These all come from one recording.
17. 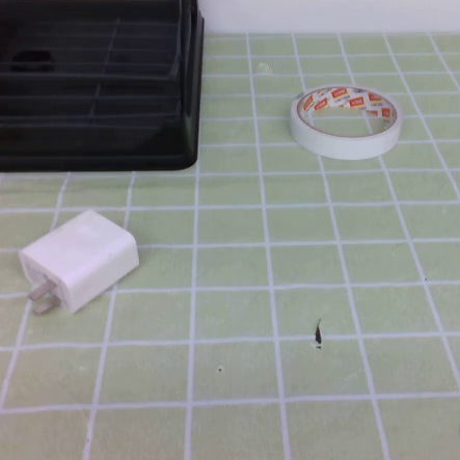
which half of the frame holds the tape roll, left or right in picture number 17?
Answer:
Right.
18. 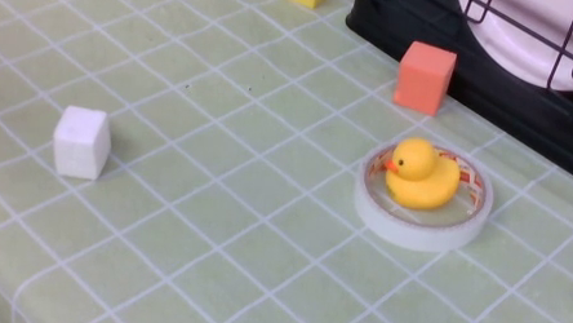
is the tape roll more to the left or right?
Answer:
Right.
